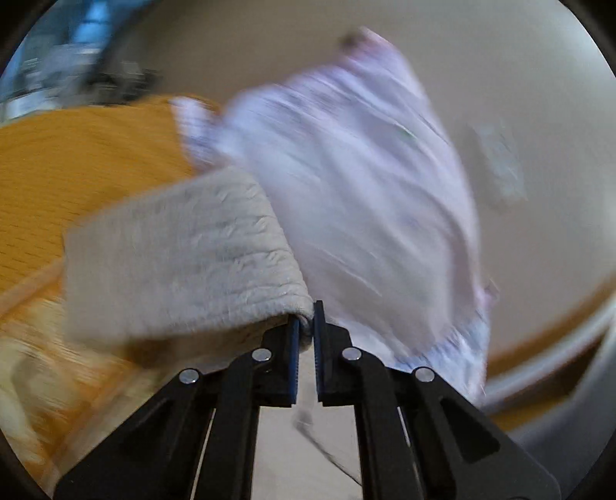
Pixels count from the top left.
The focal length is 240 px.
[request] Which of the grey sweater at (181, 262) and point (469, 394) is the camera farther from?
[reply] Point (469, 394).
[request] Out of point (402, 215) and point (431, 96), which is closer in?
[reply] Point (402, 215).
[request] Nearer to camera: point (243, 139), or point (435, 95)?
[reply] Point (243, 139).
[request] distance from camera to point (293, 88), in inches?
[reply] 10.3 inches.
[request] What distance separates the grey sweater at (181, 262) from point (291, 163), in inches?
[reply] 7.4 inches.
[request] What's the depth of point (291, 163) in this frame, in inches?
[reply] 10.4 inches.
